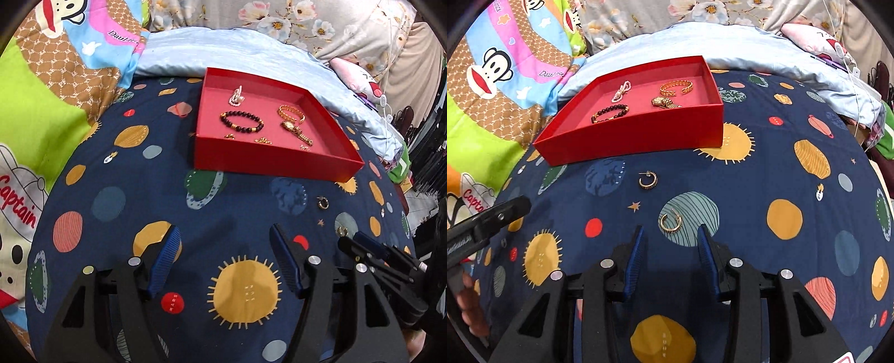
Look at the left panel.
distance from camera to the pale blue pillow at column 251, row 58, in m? 0.449
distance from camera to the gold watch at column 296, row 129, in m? 0.271
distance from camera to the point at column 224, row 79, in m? 0.316
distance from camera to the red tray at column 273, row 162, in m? 0.186
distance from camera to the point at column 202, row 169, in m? 0.194
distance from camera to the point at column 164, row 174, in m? 0.184
